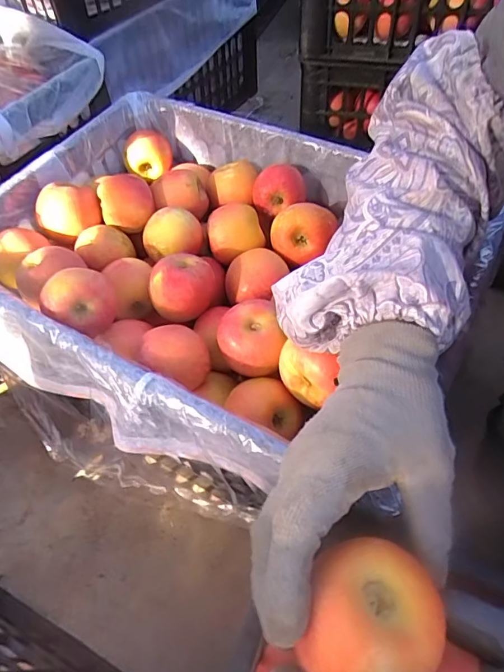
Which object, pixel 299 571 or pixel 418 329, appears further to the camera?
pixel 418 329

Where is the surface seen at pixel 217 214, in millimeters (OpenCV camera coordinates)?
(-39, -136, 503)

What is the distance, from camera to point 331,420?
228 mm

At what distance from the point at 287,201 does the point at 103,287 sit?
233 millimetres

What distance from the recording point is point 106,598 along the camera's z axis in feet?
1.656

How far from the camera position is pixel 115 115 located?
580 millimetres

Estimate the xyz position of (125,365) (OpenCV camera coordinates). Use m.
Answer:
(-0.099, 0.023, 0.351)

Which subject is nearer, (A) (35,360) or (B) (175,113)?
(A) (35,360)

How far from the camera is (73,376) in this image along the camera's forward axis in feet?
1.328

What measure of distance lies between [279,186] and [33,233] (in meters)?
0.277

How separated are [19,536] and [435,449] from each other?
1.747 ft

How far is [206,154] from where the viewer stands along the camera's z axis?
0.606m

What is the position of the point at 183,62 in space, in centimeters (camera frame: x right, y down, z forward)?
(-13.2, -52.7, 86.7)

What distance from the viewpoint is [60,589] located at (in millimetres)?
510

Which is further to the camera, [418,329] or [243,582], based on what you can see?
[243,582]

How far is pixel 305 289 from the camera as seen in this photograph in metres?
0.294

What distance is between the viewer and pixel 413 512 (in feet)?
0.715

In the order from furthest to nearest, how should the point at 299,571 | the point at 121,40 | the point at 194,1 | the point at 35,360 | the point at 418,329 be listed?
the point at 194,1, the point at 121,40, the point at 35,360, the point at 418,329, the point at 299,571

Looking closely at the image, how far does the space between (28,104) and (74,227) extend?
0.226 m

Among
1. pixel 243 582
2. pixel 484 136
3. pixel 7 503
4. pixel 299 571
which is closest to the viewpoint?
pixel 299 571

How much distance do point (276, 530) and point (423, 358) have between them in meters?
0.125

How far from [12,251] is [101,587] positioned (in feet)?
1.262

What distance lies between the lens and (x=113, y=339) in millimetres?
418
